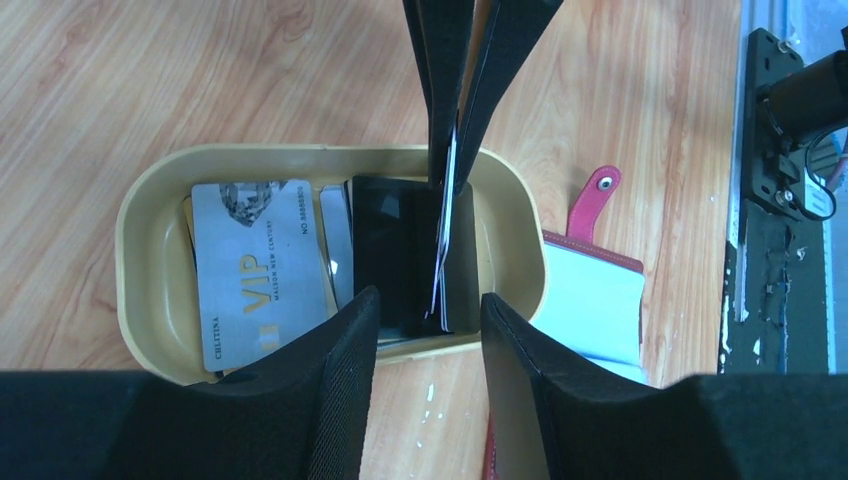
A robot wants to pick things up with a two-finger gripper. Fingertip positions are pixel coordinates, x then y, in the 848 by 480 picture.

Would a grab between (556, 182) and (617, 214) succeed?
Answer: Yes

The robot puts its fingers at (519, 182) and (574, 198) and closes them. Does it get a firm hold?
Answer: No

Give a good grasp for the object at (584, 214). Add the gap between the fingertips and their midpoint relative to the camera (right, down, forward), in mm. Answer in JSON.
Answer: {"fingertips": [[563, 188], [612, 206]], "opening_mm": 42, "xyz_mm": [108, -32, 296]}

